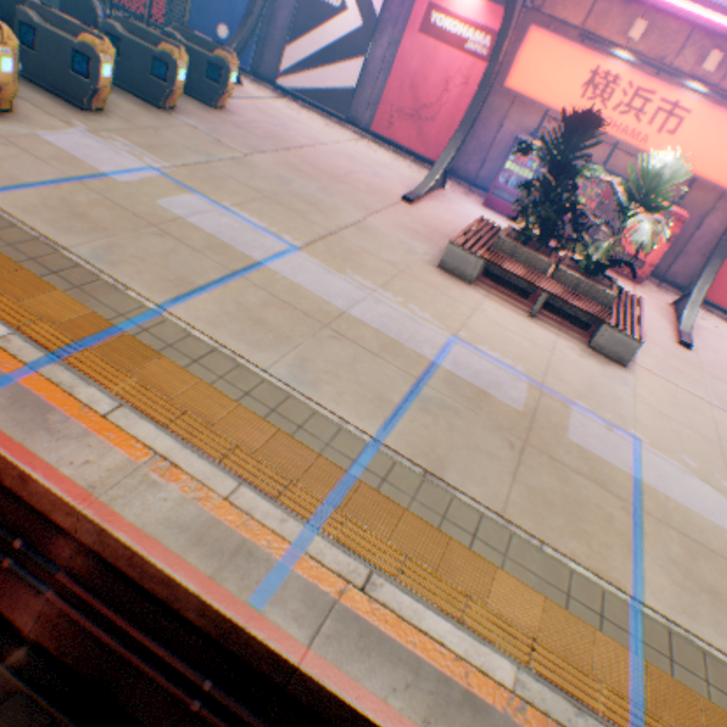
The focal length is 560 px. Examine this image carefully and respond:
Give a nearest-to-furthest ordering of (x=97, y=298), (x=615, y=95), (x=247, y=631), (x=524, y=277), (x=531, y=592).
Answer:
(x=247, y=631), (x=531, y=592), (x=97, y=298), (x=524, y=277), (x=615, y=95)

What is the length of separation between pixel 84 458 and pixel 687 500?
7203mm

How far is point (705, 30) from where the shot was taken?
13.2 metres

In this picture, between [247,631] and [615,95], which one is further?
[615,95]

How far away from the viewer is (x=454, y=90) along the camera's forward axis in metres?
15.8

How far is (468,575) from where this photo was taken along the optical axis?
5128mm

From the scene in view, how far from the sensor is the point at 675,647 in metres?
5.33

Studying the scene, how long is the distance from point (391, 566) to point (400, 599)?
30cm

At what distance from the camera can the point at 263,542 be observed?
467 centimetres

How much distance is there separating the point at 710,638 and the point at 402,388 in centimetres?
410

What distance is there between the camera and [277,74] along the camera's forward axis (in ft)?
58.6

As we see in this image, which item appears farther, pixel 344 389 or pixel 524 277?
pixel 524 277

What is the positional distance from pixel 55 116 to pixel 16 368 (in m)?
7.09

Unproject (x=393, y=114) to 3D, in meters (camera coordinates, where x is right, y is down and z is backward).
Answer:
(0.92, -7.52, -16.77)

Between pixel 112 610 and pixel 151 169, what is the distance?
7.74 m

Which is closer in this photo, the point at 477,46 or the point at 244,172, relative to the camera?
the point at 244,172

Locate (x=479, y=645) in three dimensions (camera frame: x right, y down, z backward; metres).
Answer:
(0.95, 2.29, -4.60)

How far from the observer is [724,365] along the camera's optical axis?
40.5ft

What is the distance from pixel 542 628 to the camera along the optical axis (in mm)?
4952

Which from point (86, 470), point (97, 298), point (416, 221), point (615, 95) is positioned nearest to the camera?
point (86, 470)

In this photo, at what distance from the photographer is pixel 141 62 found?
1224 centimetres

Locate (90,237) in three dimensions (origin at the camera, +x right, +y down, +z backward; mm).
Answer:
(-3566, -1653, -7343)

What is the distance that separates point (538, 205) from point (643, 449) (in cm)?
509
